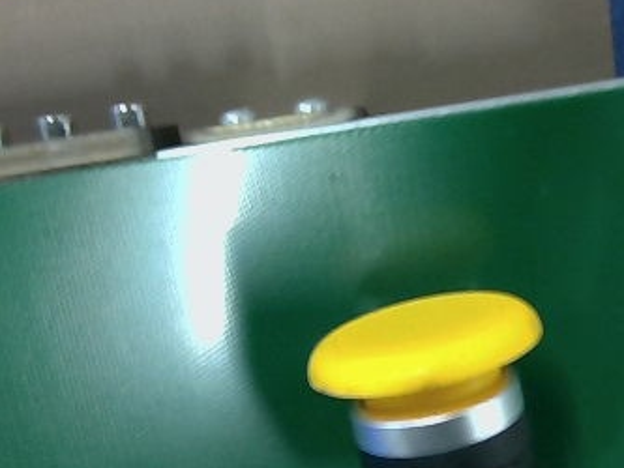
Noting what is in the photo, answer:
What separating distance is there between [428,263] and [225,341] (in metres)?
0.044

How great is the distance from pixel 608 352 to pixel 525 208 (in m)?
0.035

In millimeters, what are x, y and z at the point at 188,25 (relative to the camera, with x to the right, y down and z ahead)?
(-32, -56, 238)

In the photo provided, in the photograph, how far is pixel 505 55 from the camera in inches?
9.08

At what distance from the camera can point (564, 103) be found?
0.164 meters

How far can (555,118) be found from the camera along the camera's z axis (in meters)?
0.165

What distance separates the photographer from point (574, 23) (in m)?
0.227

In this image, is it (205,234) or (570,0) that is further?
(570,0)

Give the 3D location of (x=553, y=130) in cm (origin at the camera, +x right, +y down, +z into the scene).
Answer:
(4.7, -2.0, 16.6)

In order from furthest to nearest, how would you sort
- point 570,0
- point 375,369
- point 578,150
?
1. point 570,0
2. point 578,150
3. point 375,369

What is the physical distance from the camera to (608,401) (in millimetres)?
173

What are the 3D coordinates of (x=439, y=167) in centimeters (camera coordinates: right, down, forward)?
(2.5, -1.3, 16.9)

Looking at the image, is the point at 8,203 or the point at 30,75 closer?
the point at 8,203

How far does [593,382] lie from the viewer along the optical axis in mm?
173

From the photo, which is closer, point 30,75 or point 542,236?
point 542,236

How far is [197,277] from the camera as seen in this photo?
17.7cm

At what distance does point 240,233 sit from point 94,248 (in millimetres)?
29

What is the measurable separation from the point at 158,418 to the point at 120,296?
0.026m

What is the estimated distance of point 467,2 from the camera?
230 millimetres

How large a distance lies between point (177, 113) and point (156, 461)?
0.323 ft

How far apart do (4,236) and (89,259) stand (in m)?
0.017

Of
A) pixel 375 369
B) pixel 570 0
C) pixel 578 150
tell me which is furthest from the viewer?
pixel 570 0

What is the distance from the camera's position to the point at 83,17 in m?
0.240
